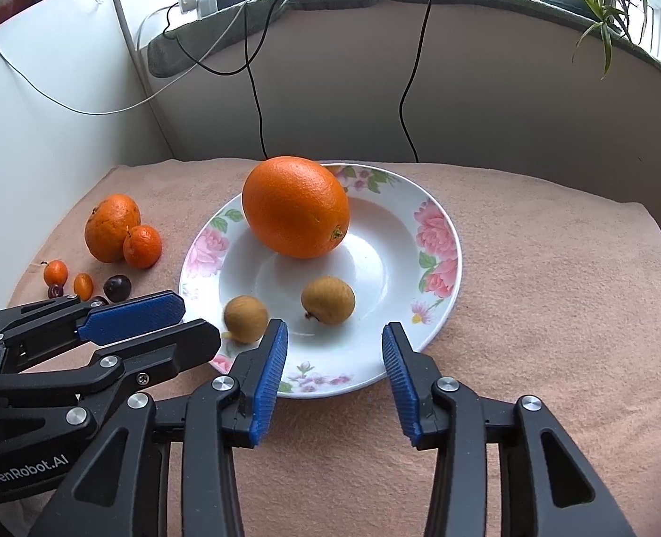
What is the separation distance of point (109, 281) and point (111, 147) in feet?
1.191

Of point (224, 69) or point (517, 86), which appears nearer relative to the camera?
point (517, 86)

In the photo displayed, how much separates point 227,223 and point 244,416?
17.0 centimetres

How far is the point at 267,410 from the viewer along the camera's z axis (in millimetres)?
79

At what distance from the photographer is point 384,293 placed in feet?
0.584

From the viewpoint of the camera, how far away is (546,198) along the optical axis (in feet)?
0.705

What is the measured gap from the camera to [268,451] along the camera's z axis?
130 millimetres

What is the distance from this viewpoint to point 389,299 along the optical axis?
172mm

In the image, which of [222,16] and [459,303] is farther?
[222,16]

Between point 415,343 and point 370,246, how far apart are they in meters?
0.090

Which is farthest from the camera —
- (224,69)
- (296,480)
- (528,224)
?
(224,69)

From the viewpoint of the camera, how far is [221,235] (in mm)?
206

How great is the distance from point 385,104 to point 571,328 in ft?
1.120

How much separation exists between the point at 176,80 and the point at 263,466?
559 millimetres

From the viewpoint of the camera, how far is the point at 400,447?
0.124 m

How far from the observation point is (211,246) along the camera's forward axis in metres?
0.198

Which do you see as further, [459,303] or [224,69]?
[224,69]

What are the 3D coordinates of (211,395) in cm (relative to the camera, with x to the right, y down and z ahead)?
(-3.3, 3.6, 7.1)

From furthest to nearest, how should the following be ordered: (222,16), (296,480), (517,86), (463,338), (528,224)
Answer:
(222,16), (517,86), (528,224), (463,338), (296,480)

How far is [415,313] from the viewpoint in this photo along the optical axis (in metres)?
0.148

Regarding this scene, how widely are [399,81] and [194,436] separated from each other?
39.8 centimetres

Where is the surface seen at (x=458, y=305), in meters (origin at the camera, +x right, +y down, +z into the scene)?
(0.081, 0.024, 0.170)

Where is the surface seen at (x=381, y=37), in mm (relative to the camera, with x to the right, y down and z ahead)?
(63, -284, 270)
